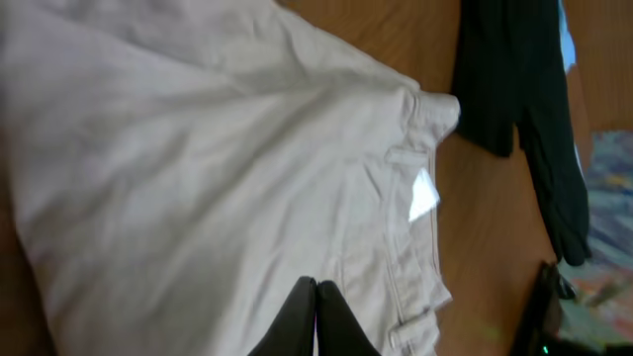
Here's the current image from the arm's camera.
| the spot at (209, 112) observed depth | 19.5 centimetres |
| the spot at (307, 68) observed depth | 23.9 centimetres |
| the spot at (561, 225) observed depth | 55.8 centimetres |
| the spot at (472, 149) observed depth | 39.5 centimetres |
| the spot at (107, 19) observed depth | 16.3 centimetres |
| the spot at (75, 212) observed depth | 15.4 centimetres |
